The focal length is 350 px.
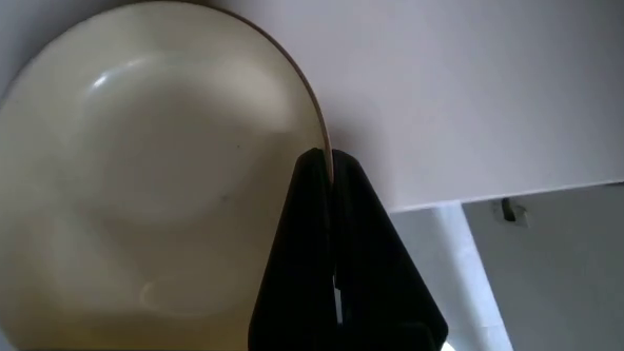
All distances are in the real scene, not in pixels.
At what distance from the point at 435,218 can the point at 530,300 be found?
0.588 ft

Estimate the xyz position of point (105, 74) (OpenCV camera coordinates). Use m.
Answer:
(-0.090, -0.044, 0.146)

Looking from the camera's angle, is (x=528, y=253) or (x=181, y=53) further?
(x=528, y=253)

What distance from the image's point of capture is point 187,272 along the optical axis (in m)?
0.157

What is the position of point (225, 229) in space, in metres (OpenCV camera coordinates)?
(-0.040, 0.025, 0.157)

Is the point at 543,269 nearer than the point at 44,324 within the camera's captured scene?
No

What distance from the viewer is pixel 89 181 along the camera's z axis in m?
0.151

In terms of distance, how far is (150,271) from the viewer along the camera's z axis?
0.156 meters

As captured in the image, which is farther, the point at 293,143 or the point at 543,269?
the point at 543,269

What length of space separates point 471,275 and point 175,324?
1.721 feet

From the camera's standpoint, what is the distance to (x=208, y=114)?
0.154 m

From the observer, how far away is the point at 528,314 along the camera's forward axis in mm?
404

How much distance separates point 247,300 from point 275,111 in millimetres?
84

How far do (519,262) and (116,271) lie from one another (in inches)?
15.69

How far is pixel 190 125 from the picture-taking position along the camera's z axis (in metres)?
0.154

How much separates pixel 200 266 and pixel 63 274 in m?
0.058

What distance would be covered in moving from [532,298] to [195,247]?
1.280ft

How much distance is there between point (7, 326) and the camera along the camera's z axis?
0.122 meters

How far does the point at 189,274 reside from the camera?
0.156 m

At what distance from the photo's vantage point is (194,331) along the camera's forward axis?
14.7 centimetres

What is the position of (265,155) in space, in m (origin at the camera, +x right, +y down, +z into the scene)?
(-0.021, -0.009, 0.152)
